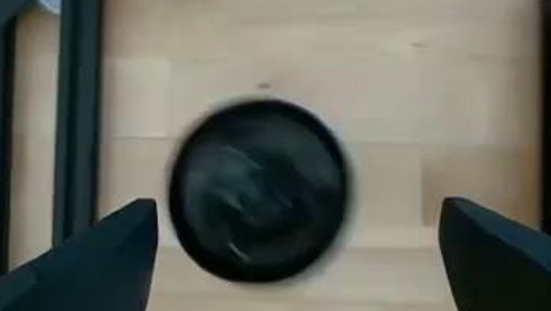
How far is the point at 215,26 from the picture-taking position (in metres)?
0.30

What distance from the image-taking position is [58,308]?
6.4 centimetres

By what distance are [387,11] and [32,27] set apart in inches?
8.25

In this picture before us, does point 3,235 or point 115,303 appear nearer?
point 115,303

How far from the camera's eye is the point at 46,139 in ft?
0.97

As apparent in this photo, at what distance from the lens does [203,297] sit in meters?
0.31

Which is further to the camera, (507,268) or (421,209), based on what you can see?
(421,209)

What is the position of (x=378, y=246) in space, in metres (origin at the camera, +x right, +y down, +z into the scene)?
(0.058, 0.052, 0.304)

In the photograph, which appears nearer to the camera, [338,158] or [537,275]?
[537,275]

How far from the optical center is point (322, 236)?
30.2 cm

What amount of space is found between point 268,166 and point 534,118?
153 mm

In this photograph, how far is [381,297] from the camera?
0.30 m

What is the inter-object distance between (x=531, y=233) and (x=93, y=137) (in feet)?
0.84

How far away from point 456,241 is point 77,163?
0.24 meters

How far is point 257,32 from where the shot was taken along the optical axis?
0.30 meters

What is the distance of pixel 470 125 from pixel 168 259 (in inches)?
7.55

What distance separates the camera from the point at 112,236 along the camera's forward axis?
8.4cm

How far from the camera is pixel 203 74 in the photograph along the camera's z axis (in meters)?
0.30

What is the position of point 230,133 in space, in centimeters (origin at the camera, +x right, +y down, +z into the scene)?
(-2.7, -1.3, 30.0)

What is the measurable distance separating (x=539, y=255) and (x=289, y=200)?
8.74 inches

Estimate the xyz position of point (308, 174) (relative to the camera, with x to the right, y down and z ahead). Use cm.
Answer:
(1.8, 1.1, 30.0)
